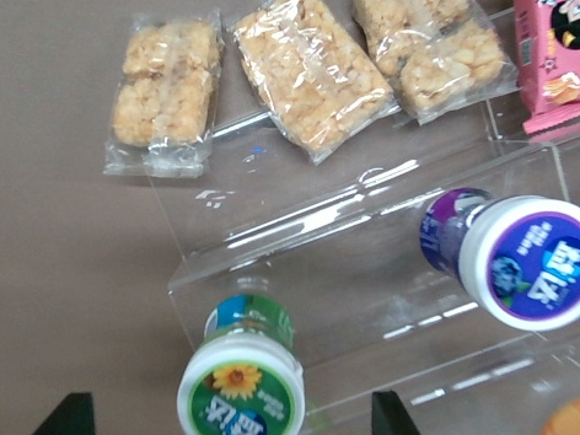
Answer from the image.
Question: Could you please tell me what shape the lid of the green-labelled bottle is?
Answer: It's round.

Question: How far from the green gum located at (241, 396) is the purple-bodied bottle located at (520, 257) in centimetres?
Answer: 12.7

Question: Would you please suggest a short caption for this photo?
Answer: Snacks and bottles on a clear stand

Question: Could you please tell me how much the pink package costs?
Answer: Sorry, the photo can't tell me its price.

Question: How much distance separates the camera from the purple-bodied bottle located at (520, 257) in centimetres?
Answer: 19.2

